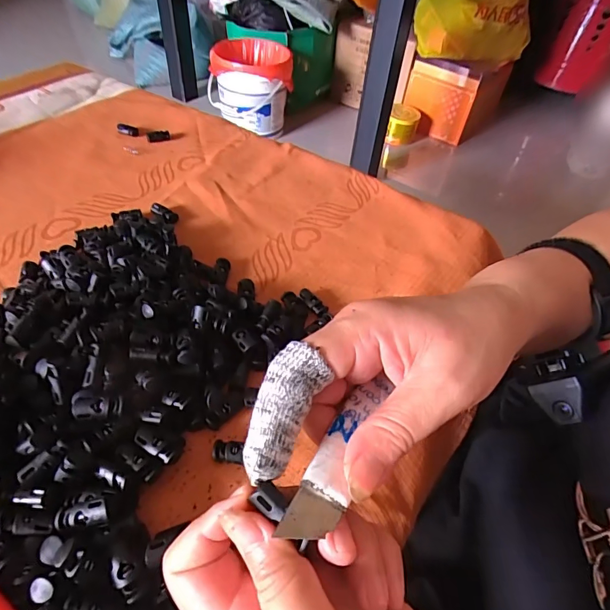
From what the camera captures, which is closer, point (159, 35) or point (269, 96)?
point (269, 96)

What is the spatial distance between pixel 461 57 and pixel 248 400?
167.5 centimetres

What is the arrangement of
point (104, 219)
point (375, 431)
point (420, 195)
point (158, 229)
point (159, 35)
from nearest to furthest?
point (375, 431), point (158, 229), point (104, 219), point (159, 35), point (420, 195)

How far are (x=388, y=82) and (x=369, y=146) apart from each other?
243 millimetres

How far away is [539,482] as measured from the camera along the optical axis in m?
0.260

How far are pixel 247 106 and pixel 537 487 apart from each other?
141.8 centimetres

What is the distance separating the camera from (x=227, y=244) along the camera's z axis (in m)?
0.388

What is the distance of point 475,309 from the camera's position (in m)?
0.184

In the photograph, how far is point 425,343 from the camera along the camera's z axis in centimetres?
17.2

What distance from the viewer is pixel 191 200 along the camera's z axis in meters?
0.429

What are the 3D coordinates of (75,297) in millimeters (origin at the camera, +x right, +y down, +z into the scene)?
(-156, -5, 285)

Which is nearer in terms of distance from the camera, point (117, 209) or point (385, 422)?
point (385, 422)

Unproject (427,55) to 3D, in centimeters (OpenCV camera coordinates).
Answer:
(44.7, -91.1, 152.7)

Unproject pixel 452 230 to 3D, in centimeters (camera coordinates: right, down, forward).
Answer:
(14.9, -7.6, 42.3)

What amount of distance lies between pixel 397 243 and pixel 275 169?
173 millimetres

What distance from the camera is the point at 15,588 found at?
0.612ft

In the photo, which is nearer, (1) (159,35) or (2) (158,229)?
(2) (158,229)

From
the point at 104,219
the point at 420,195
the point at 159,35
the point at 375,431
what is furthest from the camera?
the point at 420,195

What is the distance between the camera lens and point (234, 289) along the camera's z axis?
350 millimetres

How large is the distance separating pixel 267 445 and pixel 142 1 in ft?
6.543

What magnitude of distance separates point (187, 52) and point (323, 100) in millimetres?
565

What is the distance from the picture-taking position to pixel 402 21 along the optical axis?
1190mm

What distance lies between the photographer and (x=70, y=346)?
0.853 ft
